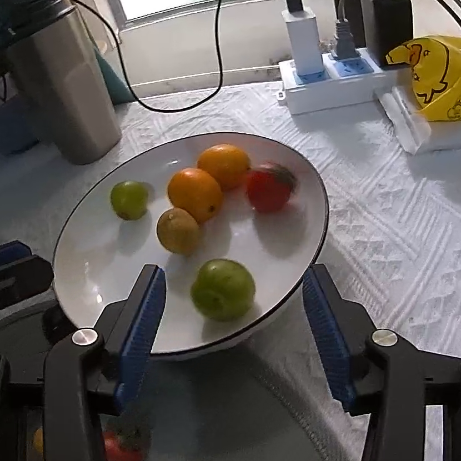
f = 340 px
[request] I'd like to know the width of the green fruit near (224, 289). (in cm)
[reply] Maybe 3.0 centimeters.
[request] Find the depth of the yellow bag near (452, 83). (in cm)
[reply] It's roughly 19.9 centimeters from the lens.
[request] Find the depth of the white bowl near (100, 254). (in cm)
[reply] I'd say 22.3 centimeters.
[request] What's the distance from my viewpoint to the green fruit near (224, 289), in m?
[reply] Estimated at 0.155 meters.
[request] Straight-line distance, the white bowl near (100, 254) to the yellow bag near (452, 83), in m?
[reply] Somewhere around 0.277 meters.
